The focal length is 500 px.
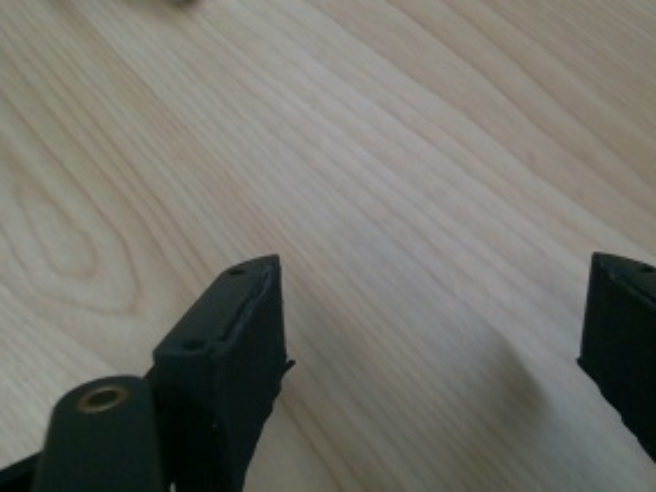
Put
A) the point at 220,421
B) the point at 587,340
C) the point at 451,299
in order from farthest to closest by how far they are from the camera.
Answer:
the point at 451,299 > the point at 587,340 > the point at 220,421

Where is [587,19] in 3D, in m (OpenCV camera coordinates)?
(0.088, -0.077, 0.161)

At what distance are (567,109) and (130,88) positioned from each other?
4.94 inches

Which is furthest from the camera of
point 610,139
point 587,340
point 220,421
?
point 610,139

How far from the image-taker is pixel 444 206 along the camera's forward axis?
130 mm

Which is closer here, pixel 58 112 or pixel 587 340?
pixel 587 340

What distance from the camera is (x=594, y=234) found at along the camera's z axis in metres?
0.127

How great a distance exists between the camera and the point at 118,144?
5.41 inches

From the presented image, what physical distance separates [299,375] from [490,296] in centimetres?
5.0

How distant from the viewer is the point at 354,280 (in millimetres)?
122

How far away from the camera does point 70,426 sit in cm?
6.1

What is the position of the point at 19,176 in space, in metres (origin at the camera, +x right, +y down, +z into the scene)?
(-0.075, -0.017, 0.133)

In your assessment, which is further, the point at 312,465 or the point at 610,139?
the point at 610,139

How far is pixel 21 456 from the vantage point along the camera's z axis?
10.6 cm

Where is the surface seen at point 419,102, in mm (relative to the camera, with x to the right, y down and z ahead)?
(27, -42, 145)

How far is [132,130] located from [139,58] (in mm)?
25

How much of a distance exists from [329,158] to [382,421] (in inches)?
2.70

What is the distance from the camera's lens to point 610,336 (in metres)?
0.080

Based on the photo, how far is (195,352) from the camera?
6.4 centimetres

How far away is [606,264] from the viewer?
8.4 centimetres

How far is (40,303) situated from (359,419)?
75 mm

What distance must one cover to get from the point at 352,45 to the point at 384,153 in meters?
0.040

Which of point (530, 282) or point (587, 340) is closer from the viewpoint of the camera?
point (587, 340)
